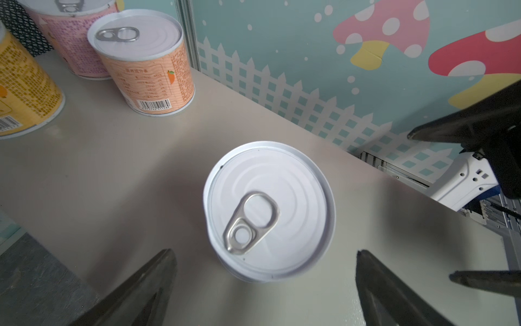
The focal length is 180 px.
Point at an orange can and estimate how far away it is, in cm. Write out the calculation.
Position in the image: (136, 38)
Opposite edges: (114, 80), (183, 37)
Apparent size = √((183 - 114)² + (80 - 37)²) = 81 px
Actual size ≈ 7.3 cm
Depth = focal length · actual size / apparent size = 180 · 7.3 / 81 = 16.2 cm
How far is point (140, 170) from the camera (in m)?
0.163
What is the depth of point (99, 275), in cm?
12.3
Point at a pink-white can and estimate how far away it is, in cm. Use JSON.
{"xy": [64, 19], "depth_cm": 16.1}
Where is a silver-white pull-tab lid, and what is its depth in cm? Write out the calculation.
Position in the image: (239, 243)
Opposite edges: (233, 215), (267, 233)
Apparent size = √((267 - 233)² + (233 - 215)²) = 38 px
Actual size ≈ 2.0 cm
Depth = focal length · actual size / apparent size = 180 · 2.0 / 38 = 9.5 cm
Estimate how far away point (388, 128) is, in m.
0.573
